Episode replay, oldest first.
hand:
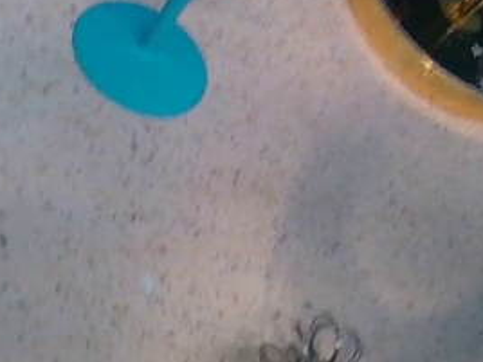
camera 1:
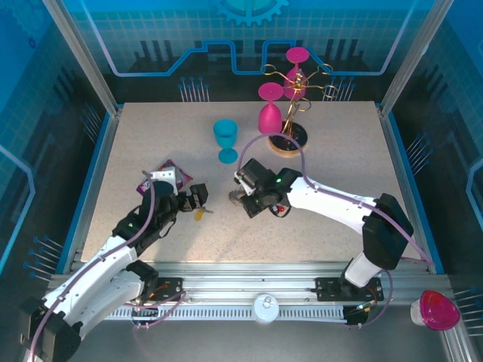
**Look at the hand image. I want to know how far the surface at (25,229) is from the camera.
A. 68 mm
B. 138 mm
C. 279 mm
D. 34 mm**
C.

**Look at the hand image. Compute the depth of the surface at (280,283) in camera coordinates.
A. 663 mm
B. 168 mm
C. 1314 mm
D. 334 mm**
D.

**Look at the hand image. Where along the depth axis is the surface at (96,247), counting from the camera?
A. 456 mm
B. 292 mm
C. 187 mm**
B.

